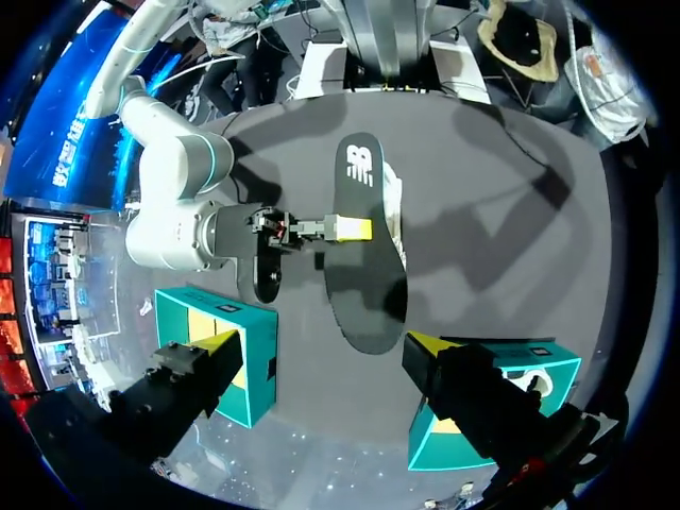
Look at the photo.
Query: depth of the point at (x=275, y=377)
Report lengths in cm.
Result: 54.5
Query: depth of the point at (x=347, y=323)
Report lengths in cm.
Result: 23.7
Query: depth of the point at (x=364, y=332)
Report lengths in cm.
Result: 23.2
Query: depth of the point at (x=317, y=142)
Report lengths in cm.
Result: 52.9
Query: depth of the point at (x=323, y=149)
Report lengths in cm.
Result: 52.3
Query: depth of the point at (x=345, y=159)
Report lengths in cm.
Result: 25.6
